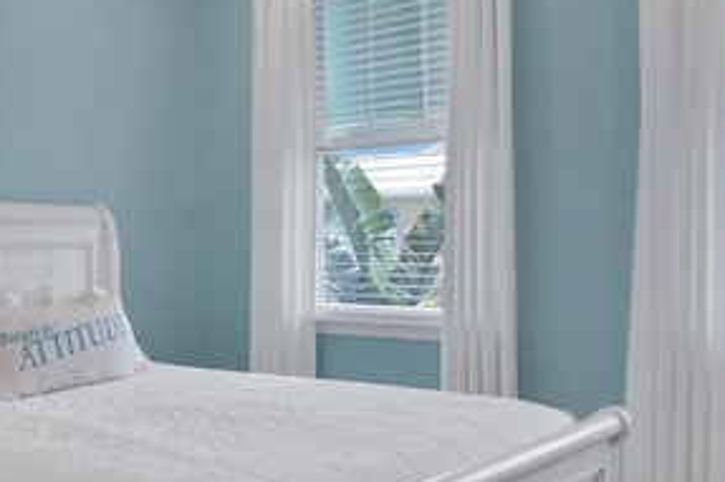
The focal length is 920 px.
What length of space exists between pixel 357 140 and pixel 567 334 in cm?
117

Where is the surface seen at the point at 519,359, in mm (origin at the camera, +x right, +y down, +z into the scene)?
(554, 437, 3493)

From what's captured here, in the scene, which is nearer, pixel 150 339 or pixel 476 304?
pixel 476 304

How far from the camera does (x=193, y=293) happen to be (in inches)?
172

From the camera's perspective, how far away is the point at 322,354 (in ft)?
13.1

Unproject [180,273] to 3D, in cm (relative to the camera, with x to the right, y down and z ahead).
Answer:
(-87, 16, 430)

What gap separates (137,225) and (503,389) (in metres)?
1.76

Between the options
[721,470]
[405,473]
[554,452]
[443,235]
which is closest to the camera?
[405,473]

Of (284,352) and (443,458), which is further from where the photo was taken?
(284,352)

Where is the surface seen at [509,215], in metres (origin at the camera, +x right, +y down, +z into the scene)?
(0.50, -0.09, 3.43)

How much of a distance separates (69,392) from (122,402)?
251mm

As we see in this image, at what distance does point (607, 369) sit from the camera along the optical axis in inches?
132

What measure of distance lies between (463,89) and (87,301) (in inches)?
62.5

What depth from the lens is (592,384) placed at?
3.38 meters

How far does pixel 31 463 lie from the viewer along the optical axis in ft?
5.60

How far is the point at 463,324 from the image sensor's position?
11.5 feet

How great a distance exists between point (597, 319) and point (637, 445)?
45cm

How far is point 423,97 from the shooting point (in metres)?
3.79

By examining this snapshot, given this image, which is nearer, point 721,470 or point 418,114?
point 721,470

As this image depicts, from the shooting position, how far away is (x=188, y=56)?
437 cm

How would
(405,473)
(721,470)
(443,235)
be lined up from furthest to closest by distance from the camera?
(443,235), (721,470), (405,473)

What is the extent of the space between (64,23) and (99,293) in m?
1.34

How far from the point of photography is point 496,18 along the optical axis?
11.4ft
